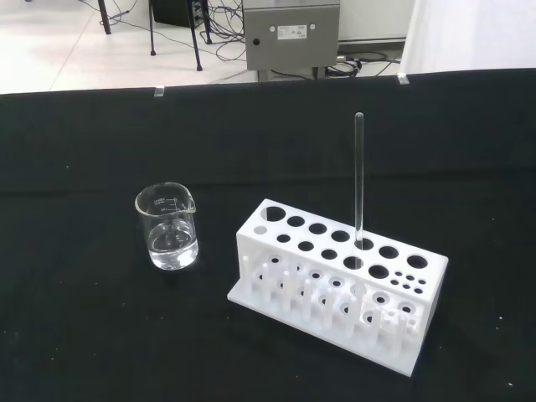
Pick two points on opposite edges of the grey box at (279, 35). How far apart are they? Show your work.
Physical span ≈ 44.2 cm
Edges: (245, 35), (337, 35)
Span in pixels = 337 - 245 = 92 px
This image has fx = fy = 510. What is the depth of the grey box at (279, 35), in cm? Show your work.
Distance from the camera = focal length · physical span / span in pixels = 510 · 44.2 / 92 = 245.0 cm
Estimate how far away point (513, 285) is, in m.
0.64
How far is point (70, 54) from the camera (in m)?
2.98
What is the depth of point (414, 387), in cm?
53.7
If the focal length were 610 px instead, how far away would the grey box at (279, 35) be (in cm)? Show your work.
Distance from the camera = focal length · physical span / span in pixels = 610 · 44.2 / 92 = 293.1 cm
